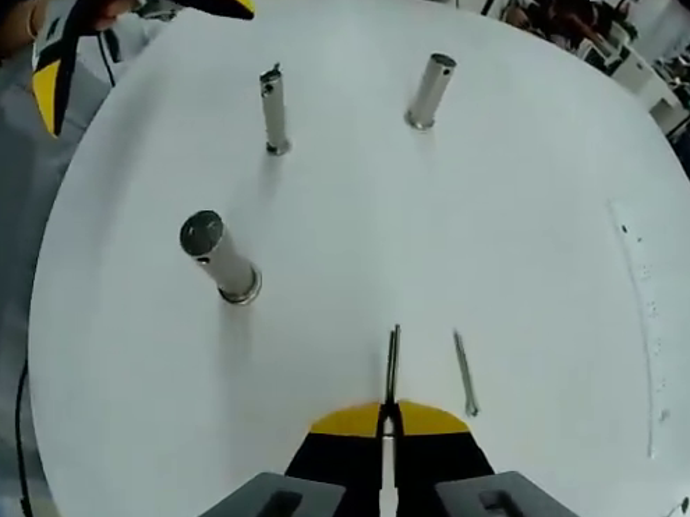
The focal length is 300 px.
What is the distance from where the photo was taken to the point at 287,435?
0.136 metres

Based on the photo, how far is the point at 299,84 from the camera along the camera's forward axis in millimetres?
232

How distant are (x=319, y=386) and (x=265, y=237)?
9.2 centimetres

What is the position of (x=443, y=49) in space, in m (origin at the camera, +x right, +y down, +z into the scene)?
(0.115, -0.266, 0.288)

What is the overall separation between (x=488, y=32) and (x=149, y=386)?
61.3 centimetres

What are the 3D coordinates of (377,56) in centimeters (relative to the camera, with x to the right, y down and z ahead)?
(2.8, -21.7, 26.2)

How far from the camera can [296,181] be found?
192 millimetres

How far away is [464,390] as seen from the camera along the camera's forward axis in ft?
0.493

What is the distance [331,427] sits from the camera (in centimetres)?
8.4

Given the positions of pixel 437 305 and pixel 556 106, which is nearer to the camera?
pixel 437 305

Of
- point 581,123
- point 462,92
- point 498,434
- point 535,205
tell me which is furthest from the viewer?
point 581,123

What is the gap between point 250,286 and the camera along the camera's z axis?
0.157 metres

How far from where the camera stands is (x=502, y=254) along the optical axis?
18.5 centimetres

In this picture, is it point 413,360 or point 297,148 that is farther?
point 297,148

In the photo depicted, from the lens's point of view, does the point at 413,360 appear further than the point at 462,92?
No

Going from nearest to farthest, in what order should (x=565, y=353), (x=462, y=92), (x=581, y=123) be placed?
(x=565, y=353), (x=462, y=92), (x=581, y=123)

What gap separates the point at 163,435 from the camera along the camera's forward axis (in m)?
0.126

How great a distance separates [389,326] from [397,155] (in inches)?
4.91

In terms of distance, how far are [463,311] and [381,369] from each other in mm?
62

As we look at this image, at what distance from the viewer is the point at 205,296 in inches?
6.28

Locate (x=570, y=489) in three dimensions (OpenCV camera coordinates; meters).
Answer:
(0.167, 0.176, 0.120)

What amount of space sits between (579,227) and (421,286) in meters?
0.173

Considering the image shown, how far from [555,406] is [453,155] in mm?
206
